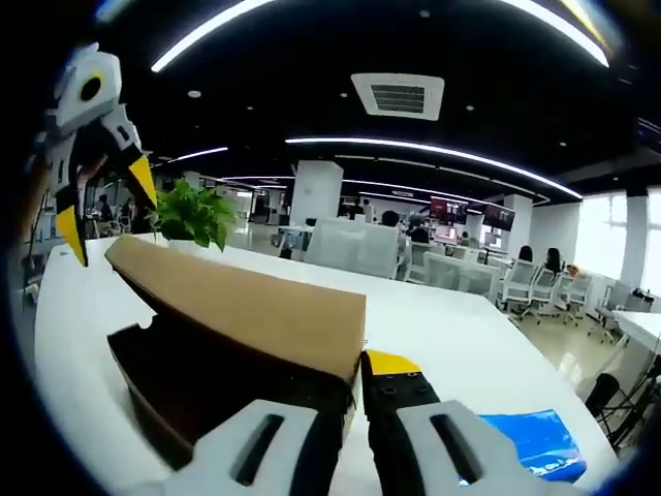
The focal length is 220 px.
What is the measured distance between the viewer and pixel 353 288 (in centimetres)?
79.2

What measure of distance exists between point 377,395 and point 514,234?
6.052 metres

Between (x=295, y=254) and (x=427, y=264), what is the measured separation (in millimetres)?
3235

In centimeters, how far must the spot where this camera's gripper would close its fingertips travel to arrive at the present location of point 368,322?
42.8

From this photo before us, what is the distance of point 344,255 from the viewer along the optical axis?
1168 millimetres

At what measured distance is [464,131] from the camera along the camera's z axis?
2.716 m

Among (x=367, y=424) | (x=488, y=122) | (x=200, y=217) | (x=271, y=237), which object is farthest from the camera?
(x=271, y=237)

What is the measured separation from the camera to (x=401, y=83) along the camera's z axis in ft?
5.853

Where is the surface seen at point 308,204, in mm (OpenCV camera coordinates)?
(-866, -1114, 4956)

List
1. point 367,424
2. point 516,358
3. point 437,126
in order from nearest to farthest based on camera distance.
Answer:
point 367,424, point 516,358, point 437,126

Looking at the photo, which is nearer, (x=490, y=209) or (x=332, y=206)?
(x=490, y=209)

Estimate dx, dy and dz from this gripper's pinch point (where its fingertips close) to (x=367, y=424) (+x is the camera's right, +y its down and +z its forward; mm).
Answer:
(17, 172, 92)

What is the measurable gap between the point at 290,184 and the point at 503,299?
4865 millimetres

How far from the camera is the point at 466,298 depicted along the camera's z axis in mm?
823

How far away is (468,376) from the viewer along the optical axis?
321 mm

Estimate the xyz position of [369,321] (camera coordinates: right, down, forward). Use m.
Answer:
(0.061, 0.181, 0.540)

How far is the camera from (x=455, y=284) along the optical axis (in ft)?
3.274

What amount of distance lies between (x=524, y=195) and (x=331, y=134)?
5.081 meters

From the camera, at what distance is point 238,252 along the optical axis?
1.090 m

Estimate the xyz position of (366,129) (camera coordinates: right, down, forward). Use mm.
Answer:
(371, -2187, 3456)

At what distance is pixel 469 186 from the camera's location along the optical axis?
4.761m

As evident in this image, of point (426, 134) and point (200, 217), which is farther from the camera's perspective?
point (426, 134)

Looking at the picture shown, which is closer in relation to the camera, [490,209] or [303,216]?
[490,209]

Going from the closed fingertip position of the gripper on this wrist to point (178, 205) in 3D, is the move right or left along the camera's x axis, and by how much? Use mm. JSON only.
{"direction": "left", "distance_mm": 563}

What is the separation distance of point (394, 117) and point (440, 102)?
41.21 inches

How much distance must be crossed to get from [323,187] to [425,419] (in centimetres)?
513.1

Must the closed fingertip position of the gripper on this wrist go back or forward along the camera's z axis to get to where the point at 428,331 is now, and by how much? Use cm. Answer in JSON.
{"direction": "forward", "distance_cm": 38.8}
